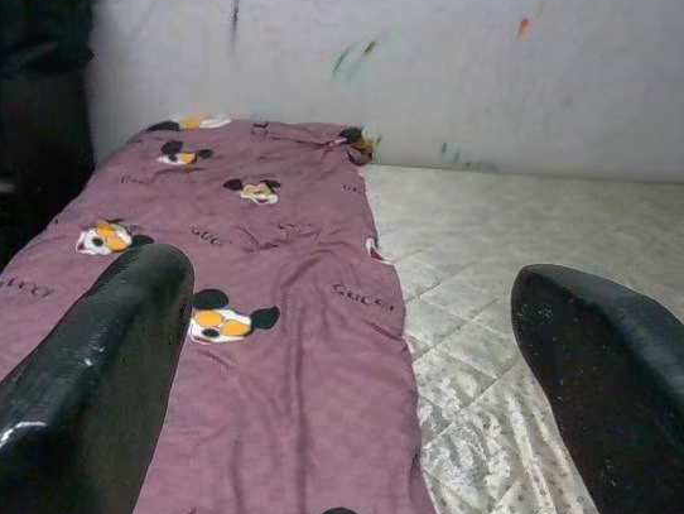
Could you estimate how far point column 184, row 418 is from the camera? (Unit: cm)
54.2
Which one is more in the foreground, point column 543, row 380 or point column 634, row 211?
point column 543, row 380
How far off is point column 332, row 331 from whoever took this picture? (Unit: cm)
69.5
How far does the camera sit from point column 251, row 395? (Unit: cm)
57.9
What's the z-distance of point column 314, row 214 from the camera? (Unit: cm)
100.9
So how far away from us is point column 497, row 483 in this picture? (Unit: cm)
53.0
